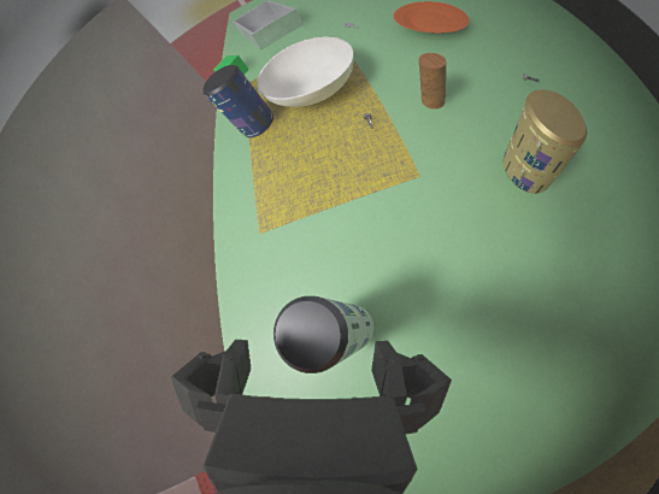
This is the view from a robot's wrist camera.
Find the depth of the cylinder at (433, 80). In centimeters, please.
The cylinder at (433, 80) sits about 27.2 centimeters away.

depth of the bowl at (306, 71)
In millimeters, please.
Its depth is about 413 millimeters.

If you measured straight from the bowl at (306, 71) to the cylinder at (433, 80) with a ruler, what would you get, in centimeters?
It's about 25.2 centimeters.

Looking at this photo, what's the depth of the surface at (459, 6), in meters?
It's about 0.369 meters away.

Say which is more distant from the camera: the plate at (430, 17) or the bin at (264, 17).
The bin, I'd say.

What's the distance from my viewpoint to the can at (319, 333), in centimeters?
Around 16.1 centimeters.

